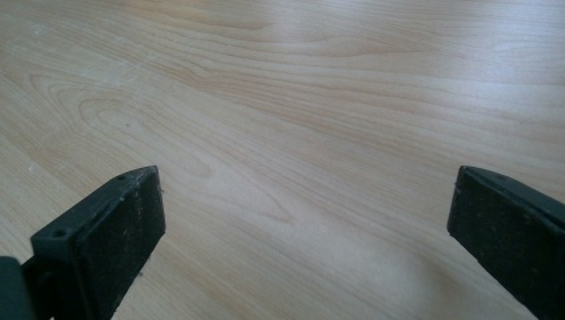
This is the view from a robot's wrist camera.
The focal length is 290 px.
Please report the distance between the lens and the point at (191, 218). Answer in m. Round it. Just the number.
0.13
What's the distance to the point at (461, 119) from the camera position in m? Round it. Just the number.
0.14
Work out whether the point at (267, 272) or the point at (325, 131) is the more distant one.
point at (325, 131)
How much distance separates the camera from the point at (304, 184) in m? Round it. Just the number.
0.13
